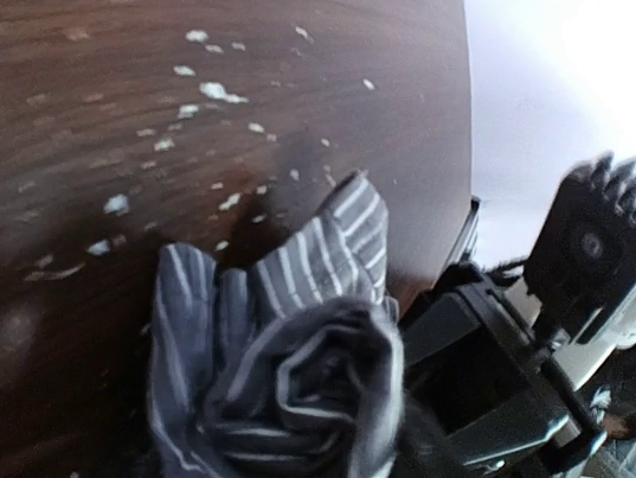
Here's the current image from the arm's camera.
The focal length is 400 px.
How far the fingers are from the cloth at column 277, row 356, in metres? 0.029 m
